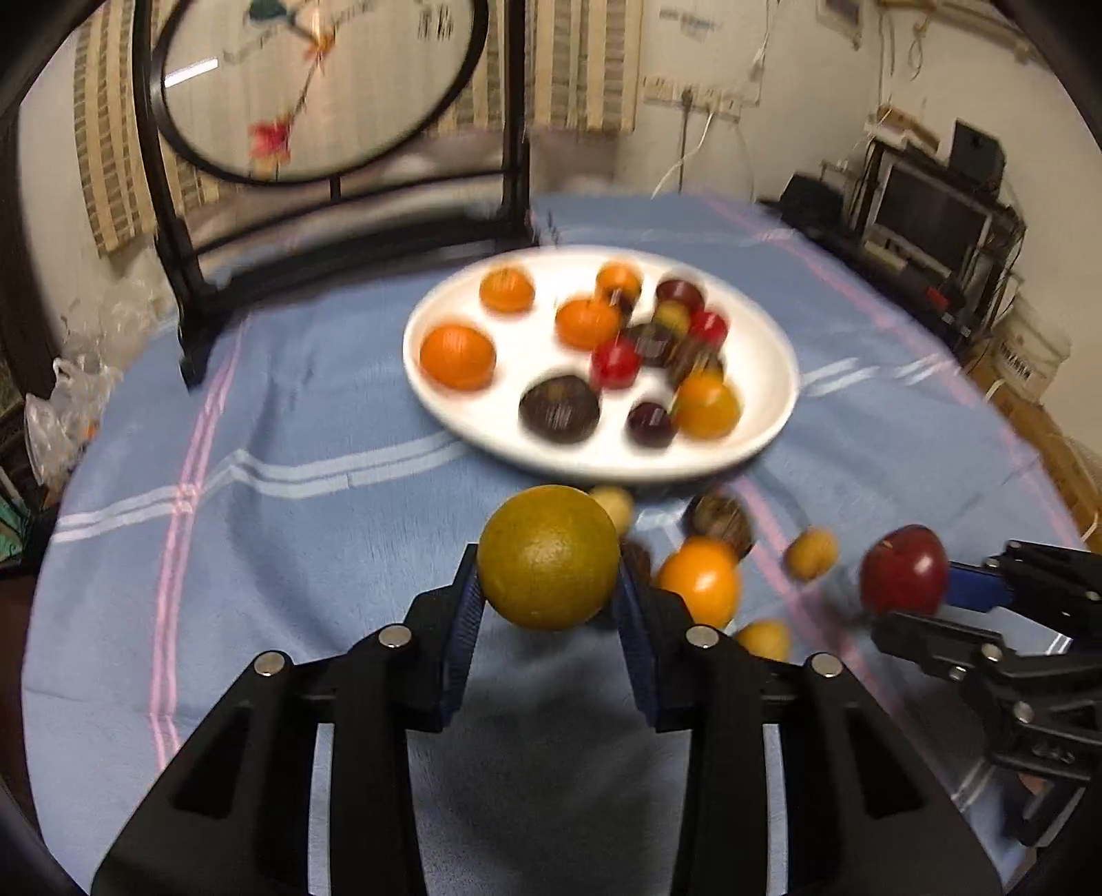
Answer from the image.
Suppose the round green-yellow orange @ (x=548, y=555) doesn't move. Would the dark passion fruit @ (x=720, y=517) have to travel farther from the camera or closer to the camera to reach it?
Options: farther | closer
closer

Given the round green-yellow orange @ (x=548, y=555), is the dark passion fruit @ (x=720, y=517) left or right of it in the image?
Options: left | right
right

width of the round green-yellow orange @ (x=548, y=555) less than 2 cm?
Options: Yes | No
No

